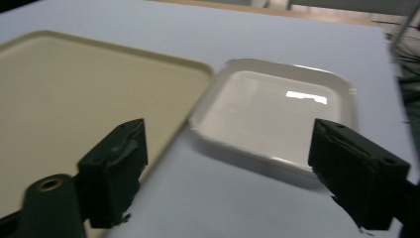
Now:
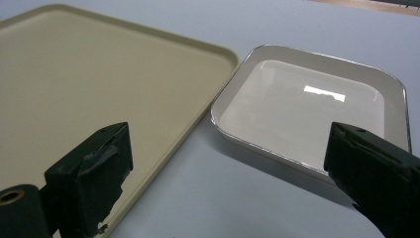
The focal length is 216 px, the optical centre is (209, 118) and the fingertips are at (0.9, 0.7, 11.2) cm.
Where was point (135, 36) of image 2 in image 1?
[119, 56]
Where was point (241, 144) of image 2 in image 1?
[223, 147]
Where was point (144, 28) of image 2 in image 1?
[126, 48]
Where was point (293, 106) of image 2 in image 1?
[264, 110]
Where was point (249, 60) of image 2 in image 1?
[223, 72]
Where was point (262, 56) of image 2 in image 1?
[235, 67]
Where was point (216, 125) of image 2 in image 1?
[197, 131]
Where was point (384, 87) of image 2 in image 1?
[338, 88]
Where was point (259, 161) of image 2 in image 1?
[240, 160]
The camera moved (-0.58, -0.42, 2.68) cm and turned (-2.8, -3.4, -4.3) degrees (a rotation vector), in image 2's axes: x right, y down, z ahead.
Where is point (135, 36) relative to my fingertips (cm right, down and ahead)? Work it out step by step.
In image 1: (119, 56)
Lens distortion: small
Corrected for the turn = (119, 56) rotated by (2.8, 3.4, 4.3) degrees = (138, 40)
Parallax in y = 40 - 36 = 4 px, too small to triangulate
Estimated depth ≈ 30.7 cm
Right of the camera ≈ -10.6 cm
Down from the camera ≈ -11.8 cm
From the fingertips = (right, down, depth) - fingertips = (-10.6, -11.8, 30.7) - (0.9, 0.7, 11.2) = (-11.5, -12.5, 19.5) cm
Would the fingertips close on that exact spot? no
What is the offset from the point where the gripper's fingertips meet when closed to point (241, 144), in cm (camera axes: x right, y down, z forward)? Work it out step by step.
In image 1: (223, 147)
Lens distortion: small
Corrected for the turn = (223, 147) rotated by (2.8, 3.4, 4.3) degrees = (234, 138)
Parallax in x = 234 - 241 = -7 px, too small to triangulate
Estimated depth ≈ 17.4 cm
Right of the camera = (x - centre x) × depth / focal length = (241 - 209) × 17.4 / 216 = 2.6 cm
Down from the camera = (y - centre y) × depth / focal length = (144 - 118) × 17.4 / 216 = 2.1 cm
From the fingertips = (right, down, depth) - fingertips = (2.6, 2.1, 17.4) - (0.9, 0.7, 11.2) = (1.7, 1.4, 6.2) cm
Would the fingertips close on that exact spot? no
